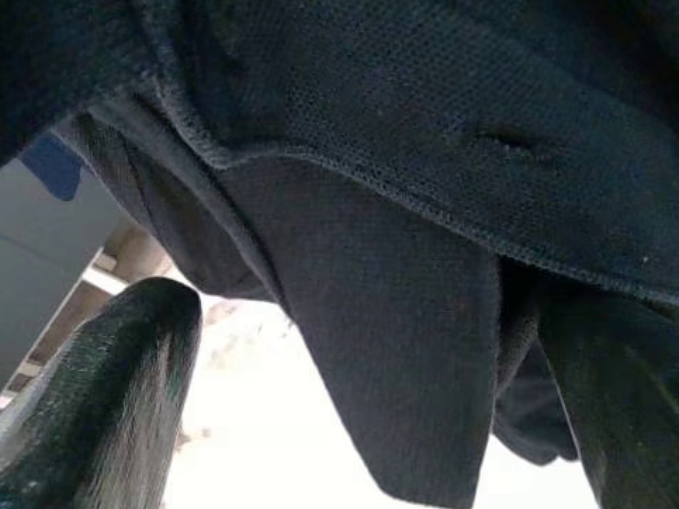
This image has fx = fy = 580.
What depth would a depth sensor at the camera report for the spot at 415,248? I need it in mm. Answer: 91 mm
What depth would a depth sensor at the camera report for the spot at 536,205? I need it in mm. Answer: 76 mm
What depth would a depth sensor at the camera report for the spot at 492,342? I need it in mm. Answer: 97 mm
